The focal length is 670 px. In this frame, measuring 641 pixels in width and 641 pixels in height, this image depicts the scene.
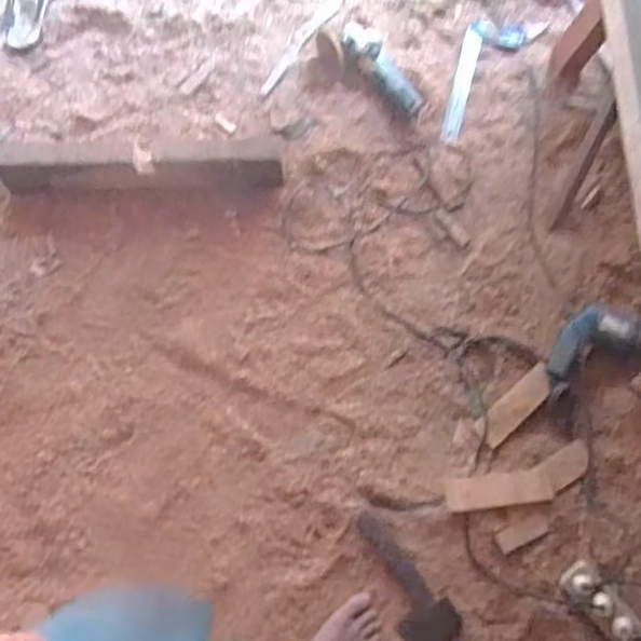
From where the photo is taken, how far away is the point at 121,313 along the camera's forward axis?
4.417 ft

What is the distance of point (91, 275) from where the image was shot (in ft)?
4.457

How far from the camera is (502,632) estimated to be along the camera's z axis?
117.5 centimetres

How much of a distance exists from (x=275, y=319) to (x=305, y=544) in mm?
425

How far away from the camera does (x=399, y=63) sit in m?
1.396

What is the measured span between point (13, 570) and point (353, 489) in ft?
2.087

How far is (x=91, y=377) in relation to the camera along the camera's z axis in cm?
132.4

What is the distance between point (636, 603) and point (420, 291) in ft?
2.181

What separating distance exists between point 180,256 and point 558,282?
747mm

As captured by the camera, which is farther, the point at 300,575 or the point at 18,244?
the point at 18,244

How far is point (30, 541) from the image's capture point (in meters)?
1.238

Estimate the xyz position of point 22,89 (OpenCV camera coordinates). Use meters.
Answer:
(-0.642, -0.498, 1.449)

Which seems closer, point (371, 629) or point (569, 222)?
point (371, 629)

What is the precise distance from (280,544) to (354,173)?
74.4cm

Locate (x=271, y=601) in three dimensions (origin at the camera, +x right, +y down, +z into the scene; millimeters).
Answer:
(-87, 498, 1195)

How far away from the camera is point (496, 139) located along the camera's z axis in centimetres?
138.4

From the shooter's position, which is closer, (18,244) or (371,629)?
(371,629)

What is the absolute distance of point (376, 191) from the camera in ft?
4.554

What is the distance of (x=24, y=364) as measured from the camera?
1331 millimetres

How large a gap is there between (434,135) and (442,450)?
640mm

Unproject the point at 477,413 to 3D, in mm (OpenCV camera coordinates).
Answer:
(298, 177, 1280)
